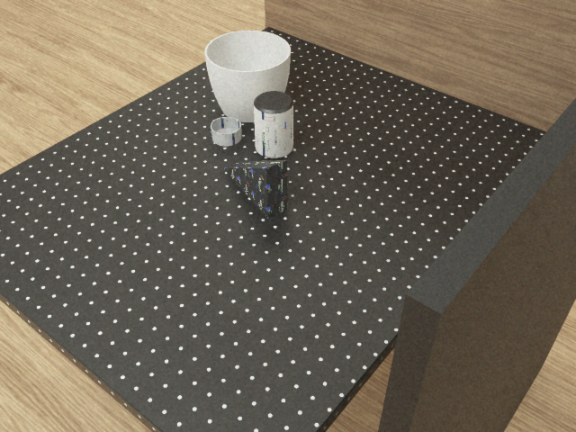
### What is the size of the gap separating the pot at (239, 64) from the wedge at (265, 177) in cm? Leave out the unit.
12.4

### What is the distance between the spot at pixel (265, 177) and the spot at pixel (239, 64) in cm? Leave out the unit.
42.7

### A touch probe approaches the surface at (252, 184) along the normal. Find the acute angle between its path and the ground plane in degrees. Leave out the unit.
0

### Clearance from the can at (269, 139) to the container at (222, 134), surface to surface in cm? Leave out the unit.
3.6

